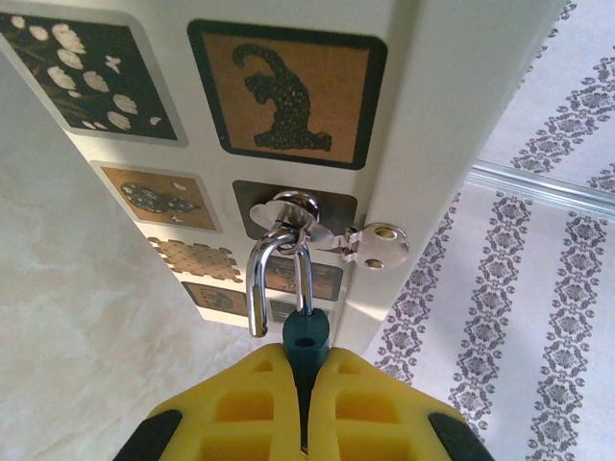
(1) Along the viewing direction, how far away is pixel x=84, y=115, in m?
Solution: 0.068m or so.
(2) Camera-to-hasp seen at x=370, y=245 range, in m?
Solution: The hasp seen at x=370, y=245 sits about 0.081m away.
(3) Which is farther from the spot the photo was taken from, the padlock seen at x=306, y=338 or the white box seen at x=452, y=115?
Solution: It's the padlock.
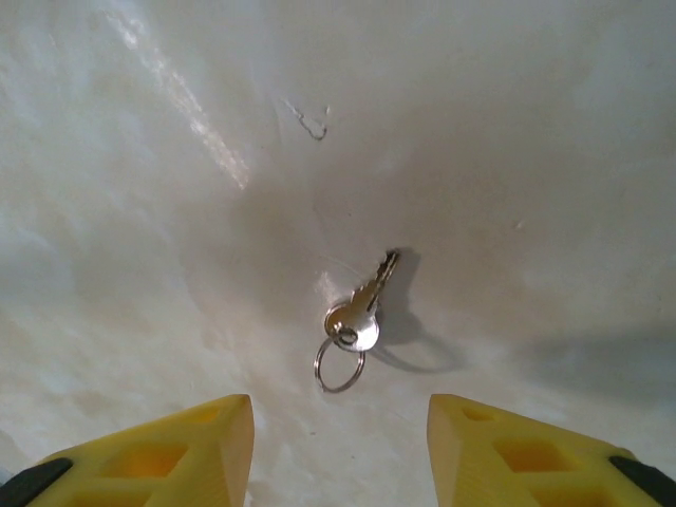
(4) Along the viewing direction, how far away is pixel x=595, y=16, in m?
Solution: 0.069m or so.
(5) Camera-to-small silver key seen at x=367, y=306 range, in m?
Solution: The small silver key seen at x=367, y=306 sits about 0.101m away.
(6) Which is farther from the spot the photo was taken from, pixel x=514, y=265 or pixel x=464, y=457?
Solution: It's pixel x=514, y=265.
